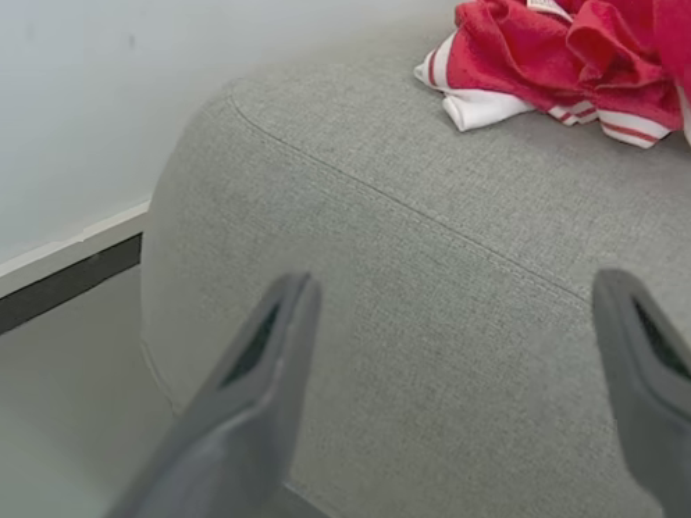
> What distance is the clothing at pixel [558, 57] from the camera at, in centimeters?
It's about 37.2 centimeters away.
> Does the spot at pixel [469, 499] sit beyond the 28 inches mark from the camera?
no
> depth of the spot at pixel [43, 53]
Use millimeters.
Maybe 570 millimeters.
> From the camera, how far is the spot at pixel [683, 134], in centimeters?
Its depth is about 36.4 centimeters.
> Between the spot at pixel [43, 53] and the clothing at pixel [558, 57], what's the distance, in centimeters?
41.6 centimeters or so.
